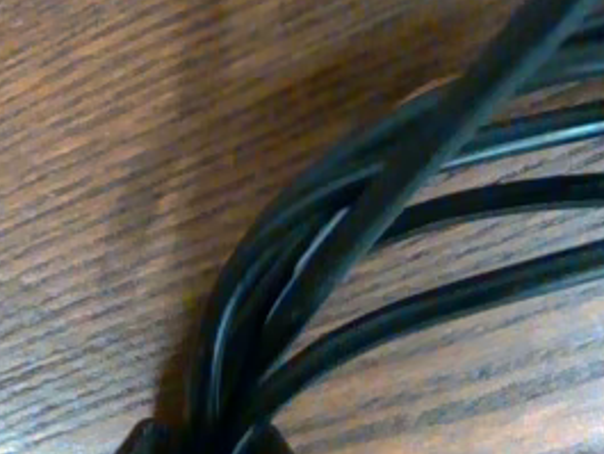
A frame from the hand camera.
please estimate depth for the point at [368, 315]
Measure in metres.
0.094 m or so.
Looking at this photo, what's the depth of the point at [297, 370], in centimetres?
I'd estimate 9.4 cm.
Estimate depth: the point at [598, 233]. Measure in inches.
3.7 in or so.
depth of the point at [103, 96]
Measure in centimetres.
That's 8.5 cm.
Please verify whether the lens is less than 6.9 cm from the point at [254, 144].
no
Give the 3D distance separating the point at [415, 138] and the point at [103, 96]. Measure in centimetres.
Roughly 3.6 cm.
